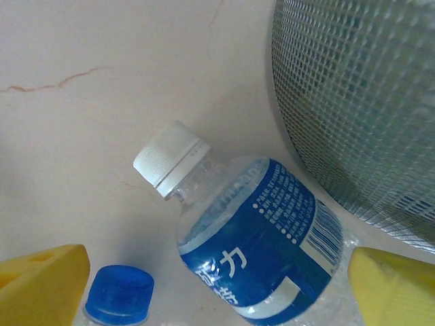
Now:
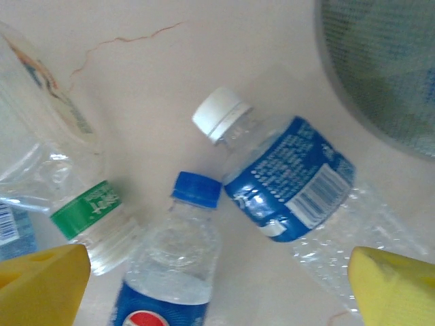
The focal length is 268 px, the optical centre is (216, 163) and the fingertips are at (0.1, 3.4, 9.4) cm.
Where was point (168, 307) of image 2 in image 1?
out of view
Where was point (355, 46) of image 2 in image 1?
[309, 115]
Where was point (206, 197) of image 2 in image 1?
[129, 312]
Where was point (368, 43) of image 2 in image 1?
[323, 117]
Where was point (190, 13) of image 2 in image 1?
[110, 56]
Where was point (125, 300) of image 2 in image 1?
out of view
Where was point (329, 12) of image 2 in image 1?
[279, 66]
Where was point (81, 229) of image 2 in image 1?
out of view
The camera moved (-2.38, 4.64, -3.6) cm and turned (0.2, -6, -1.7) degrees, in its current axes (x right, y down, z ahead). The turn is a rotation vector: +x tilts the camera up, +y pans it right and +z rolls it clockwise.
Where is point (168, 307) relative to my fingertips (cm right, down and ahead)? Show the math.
In image 1: out of view, so can't triangulate
Depth by eye ≈ 14.2 cm
Right of the camera = (x - centre x) × depth / focal length = (168 - 216) × 14.2 / 268 = -2.5 cm
Down from the camera = (y - centre y) × depth / focal length = (307 - 163) × 14.2 / 268 = 7.6 cm
From the fingertips = (right, down, depth) - fingertips = (-2.5, 7.6, 14.2) - (0.1, 3.4, 9.4) = (-2.6, 4.2, 4.8) cm
Would closing now pinch that exact spot? no
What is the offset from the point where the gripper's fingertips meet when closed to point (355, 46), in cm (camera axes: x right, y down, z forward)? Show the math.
In image 1: (309, 115)
Lens distortion: small
With the camera's turn undone = (309, 115) rotated by (-0.2, 6, 1.7) degrees = (343, 117)
Parallax in y = 117 - 46 = 71 px
Pixels from centre = 117 - 163 = -46 px
Depth = (focal length × move down - pixels from centre × move ahead) / parallax = (268 × 4.64 - (-46) × (-3.6)) / 71 = (1243.52 - 165.6) / 71 = 1077.92 / 71 = 15.2 cm
Right of the camera ≈ 8.1 cm
Down from the camera ≈ -6.7 cm
From the fingertips = (right, down, depth) - fingertips = (8.1, -6.7, 15.2) - (0.1, 3.4, 9.4) = (8.0, -10.1, 5.8) cm
Would closing now pinch that exact spot? no
